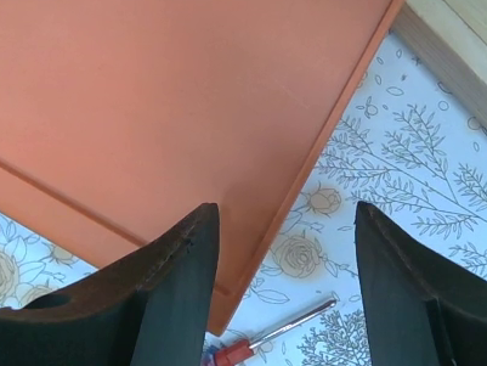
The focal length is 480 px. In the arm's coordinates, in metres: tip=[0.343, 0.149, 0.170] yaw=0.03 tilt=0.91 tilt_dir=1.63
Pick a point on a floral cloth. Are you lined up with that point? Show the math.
Floral cloth: pixel (473, 208)
Spot straight below the gripper: (288, 210)
Offset right in the image: about 0.110 m
Offset up in the image: about -0.010 m
Image right, in the arm's axes = (cos(yaw), sin(yaw)) = (cos(0.03), sin(0.03)) = (1.000, 0.030)
Image up, in the arm's axes = (-sin(yaw), cos(yaw)) = (-0.030, 1.000)
Move = offset right * image right + offset up * image up = 0.110 * (1.000, 0.030) + (-0.010) * (-0.030, 1.000) = (0.110, -0.007) m
Target = tip + move = (0.343, 0.149) + (0.110, -0.007) = (0.453, 0.142) m
Distance to move = sqrt(0.110^2 + (-0.007)^2) = 0.110 m
Lined up (within 0.02 m)? 0.110 >= 0.02, so no
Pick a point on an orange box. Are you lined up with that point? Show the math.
Orange box: pixel (145, 38)
Spot straight below the gripper: (288, 210)
Offset right in the image: about -0.049 m
Offset up in the image: about 0.059 m
Image right, in the arm's axes = (cos(yaw), sin(yaw)) = (cos(0.03), sin(0.03)) = (1.000, 0.030)
Image up, in the arm's axes = (-sin(yaw), cos(yaw)) = (-0.030, 1.000)
Move = offset right * image right + offset up * image up = -0.049 * (1.000, 0.030) + 0.059 * (-0.030, 1.000) = (-0.051, 0.058) m
Target = tip + move = (0.343, 0.149) + (-0.051, 0.058) = (0.292, 0.207) m
Distance to move = sqrt((-0.051)^2 + 0.058^2) = 0.077 m
Lined up (within 0.02 m)? 0.077 >= 0.02, so no
